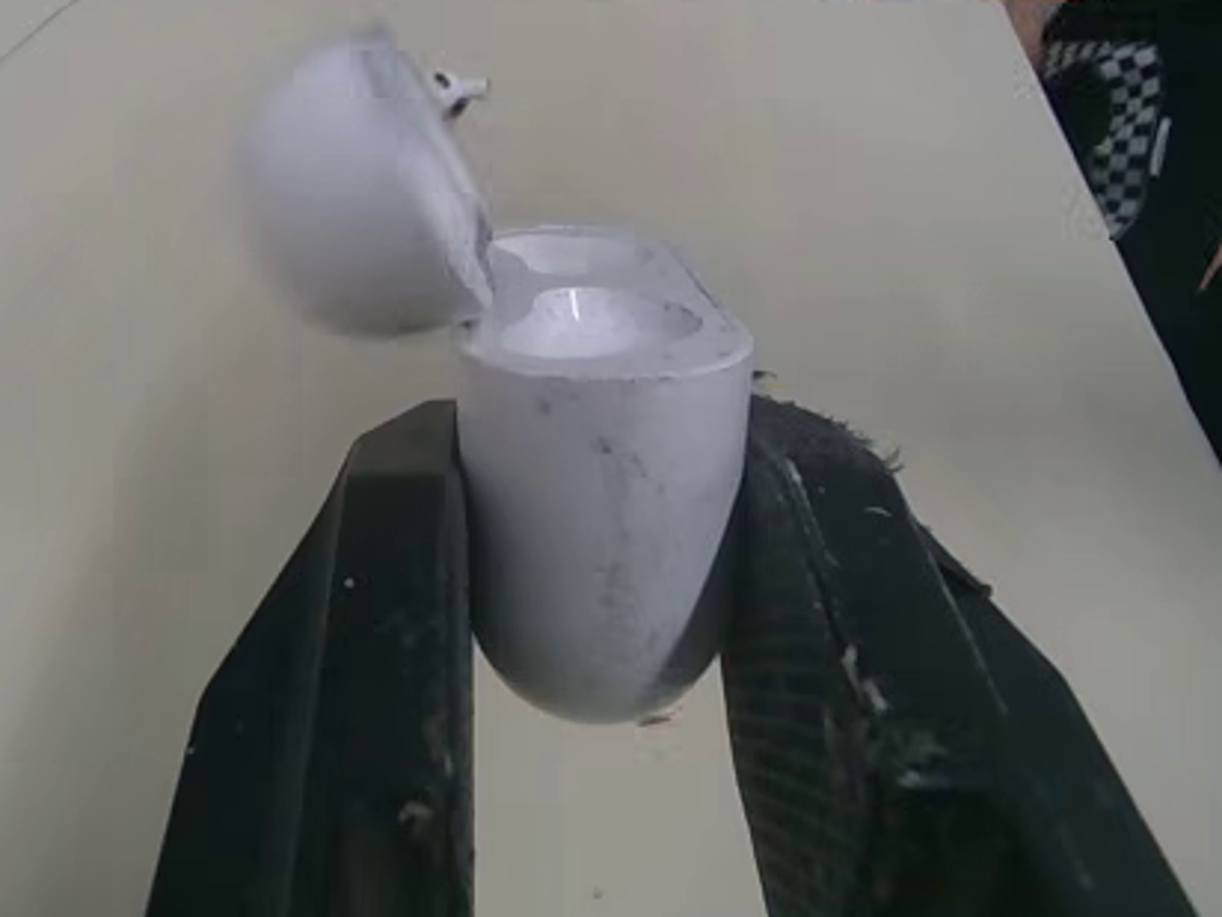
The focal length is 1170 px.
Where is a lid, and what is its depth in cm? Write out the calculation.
Pixel: (363, 203)
Edge pixels: (318, 52), (401, 331)
Span in pixels = sqrt((401 - 318)^2 + (331 - 52)^2) = 291 px
True span ≈ 1.9 cm
Distance = focal length * true span / span in pixels = 1170 * 1.9 / 291 = 7.6 cm
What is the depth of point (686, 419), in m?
0.07
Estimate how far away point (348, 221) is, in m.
0.07
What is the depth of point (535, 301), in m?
0.08
